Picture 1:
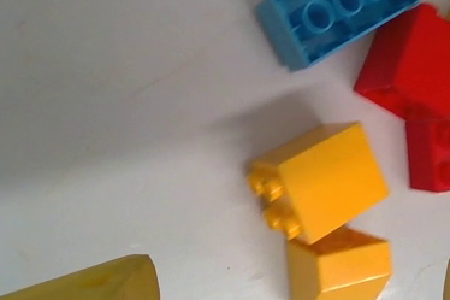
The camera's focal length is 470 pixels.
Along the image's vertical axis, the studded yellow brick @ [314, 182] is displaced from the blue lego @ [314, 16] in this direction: down.
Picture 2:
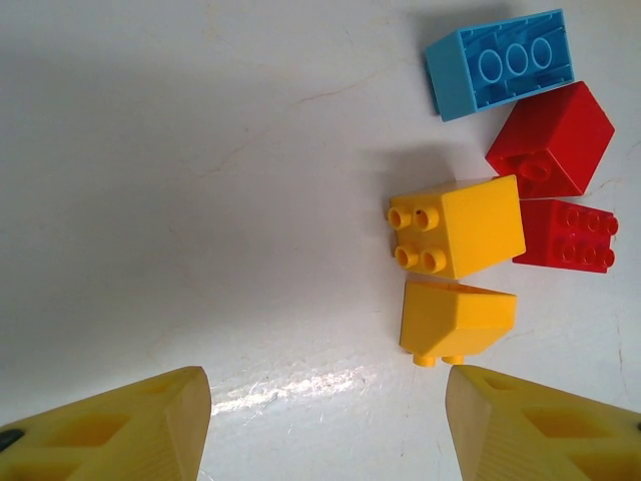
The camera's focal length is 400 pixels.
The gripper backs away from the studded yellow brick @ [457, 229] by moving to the left.
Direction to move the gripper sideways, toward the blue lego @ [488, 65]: right.
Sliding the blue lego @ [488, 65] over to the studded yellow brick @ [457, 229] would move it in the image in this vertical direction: down.
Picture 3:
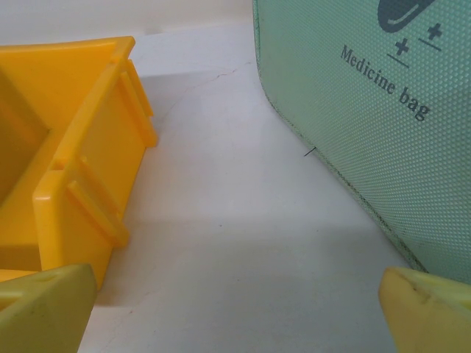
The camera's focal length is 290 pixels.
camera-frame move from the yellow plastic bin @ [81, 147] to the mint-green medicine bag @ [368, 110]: 13.9 cm right, 1.7 cm up and 0.4 cm back
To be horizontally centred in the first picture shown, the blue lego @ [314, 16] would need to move left.
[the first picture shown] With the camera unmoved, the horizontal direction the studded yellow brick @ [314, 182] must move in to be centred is left.
